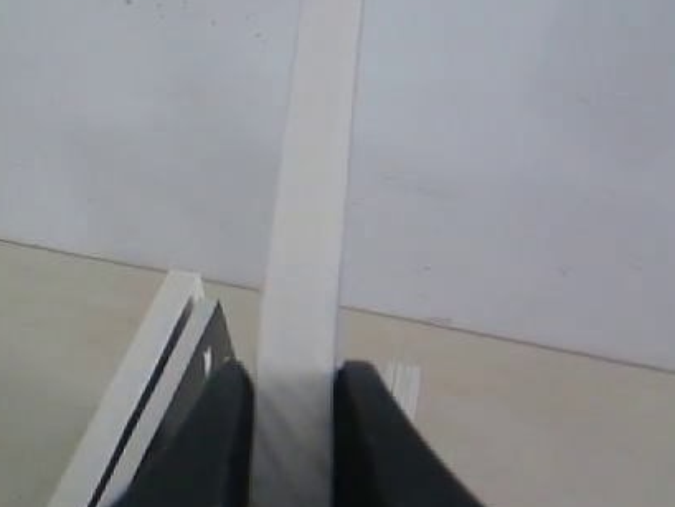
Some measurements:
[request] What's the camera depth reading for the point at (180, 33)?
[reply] 52.4 centimeters.
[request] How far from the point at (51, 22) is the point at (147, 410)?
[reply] 30.0 centimeters.
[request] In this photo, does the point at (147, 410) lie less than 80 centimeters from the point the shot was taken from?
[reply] Yes.
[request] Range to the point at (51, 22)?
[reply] 54.5 centimeters.
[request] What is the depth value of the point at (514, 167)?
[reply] 53.7 centimeters.
